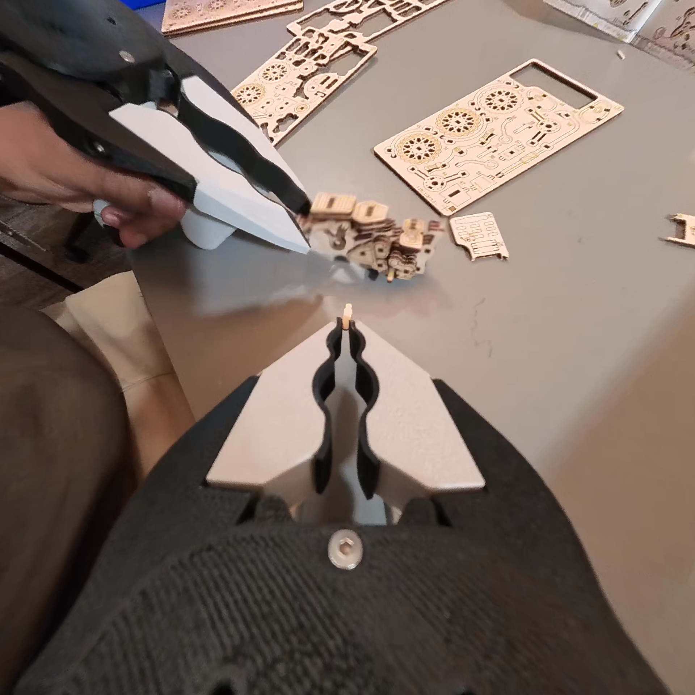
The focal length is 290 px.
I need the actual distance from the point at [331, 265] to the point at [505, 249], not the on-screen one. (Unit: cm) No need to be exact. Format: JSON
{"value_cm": 11}
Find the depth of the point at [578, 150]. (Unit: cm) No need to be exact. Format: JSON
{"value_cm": 21}
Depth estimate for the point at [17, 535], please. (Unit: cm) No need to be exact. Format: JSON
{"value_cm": 15}
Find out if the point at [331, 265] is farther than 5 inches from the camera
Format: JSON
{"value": true}
